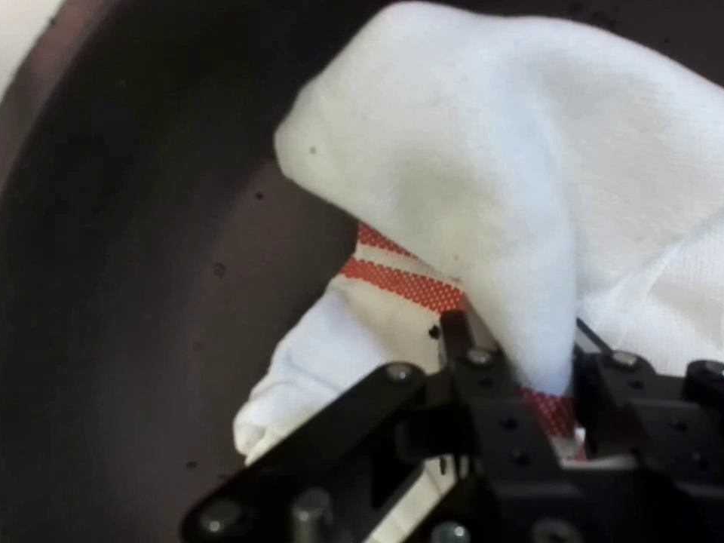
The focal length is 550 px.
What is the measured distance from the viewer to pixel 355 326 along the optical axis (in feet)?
0.560

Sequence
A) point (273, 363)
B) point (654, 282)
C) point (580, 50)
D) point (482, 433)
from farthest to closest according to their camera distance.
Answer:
point (273, 363)
point (654, 282)
point (580, 50)
point (482, 433)

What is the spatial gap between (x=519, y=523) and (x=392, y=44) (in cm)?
10.9

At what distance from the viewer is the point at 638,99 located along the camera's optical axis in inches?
5.14

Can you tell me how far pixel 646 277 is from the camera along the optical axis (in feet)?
0.490

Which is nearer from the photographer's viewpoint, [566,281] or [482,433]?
[482,433]

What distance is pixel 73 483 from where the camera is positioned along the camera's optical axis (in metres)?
0.163

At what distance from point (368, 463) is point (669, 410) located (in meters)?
0.056

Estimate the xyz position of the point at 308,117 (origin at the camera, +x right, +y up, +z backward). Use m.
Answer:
(-0.014, 0.041, -0.147)

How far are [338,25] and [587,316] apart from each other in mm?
106

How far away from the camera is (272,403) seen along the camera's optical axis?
16.9 cm

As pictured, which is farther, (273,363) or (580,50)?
(273,363)

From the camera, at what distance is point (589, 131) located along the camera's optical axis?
0.448 feet

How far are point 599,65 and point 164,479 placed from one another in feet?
0.587

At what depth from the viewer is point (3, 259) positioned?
13.1 centimetres

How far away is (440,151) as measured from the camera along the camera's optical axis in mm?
133

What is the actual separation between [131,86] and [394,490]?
0.355 feet

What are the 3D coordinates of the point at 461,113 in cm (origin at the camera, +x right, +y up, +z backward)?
(2.3, 3.7, -12.9)

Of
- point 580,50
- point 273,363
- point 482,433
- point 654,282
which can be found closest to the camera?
point 482,433

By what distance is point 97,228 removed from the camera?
0.494 feet

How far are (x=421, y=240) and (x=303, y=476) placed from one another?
7.7 centimetres

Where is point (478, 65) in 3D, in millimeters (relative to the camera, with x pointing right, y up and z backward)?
(28, 49, -130)

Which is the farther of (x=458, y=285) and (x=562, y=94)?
(x=458, y=285)
